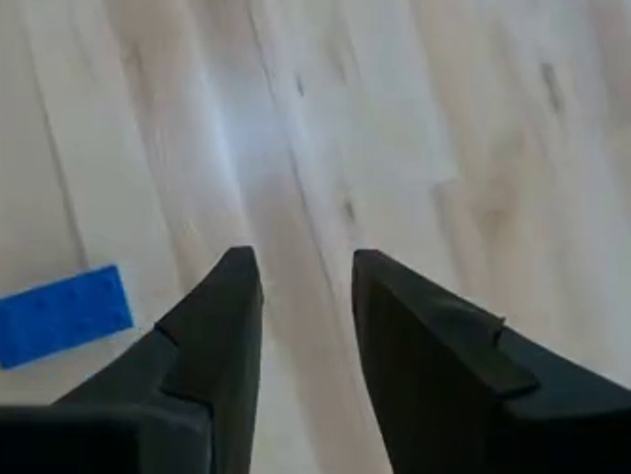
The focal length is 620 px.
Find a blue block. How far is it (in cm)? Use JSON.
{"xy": [57, 315], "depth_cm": 29.7}
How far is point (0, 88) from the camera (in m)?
0.319
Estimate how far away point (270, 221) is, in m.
0.344
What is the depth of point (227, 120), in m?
0.344
